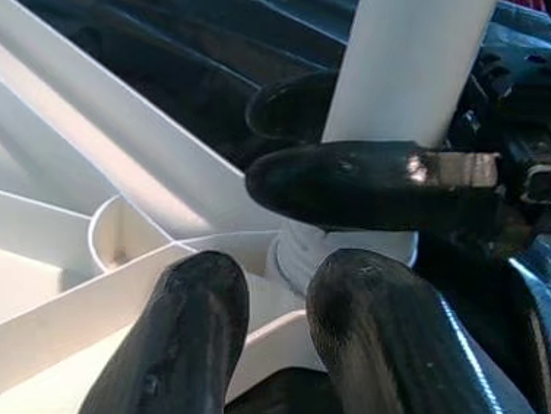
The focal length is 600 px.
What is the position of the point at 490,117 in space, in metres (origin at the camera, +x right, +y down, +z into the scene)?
(0.063, -0.026, 0.182)

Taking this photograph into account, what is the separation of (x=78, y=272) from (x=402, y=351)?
0.16 m

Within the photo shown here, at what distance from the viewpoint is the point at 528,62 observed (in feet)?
0.62

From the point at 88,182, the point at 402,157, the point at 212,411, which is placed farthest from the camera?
the point at 88,182

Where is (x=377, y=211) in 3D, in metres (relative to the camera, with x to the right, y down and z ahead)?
(0.028, 0.001, 0.166)

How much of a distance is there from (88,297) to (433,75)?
0.12 m

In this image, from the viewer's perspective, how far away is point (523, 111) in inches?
7.01

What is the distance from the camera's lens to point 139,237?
0.710ft

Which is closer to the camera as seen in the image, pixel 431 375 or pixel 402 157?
pixel 431 375

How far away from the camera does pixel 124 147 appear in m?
0.28

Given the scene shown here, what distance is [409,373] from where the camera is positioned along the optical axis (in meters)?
0.07

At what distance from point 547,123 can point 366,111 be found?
0.168 ft

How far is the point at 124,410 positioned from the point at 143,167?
0.729 ft

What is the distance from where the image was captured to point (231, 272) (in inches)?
3.57

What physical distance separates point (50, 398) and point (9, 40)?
0.871 feet

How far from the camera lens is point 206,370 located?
0.07 metres

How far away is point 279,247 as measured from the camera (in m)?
0.21

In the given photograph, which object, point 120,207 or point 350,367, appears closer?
point 350,367

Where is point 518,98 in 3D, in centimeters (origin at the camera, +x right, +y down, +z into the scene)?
(6.9, -3.1, 17.8)

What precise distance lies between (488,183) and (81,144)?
18.9 cm

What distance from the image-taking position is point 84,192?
9.48 inches

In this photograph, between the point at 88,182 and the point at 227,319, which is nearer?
the point at 227,319

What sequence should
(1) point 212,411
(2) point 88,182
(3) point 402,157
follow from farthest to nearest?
(2) point 88,182, (3) point 402,157, (1) point 212,411
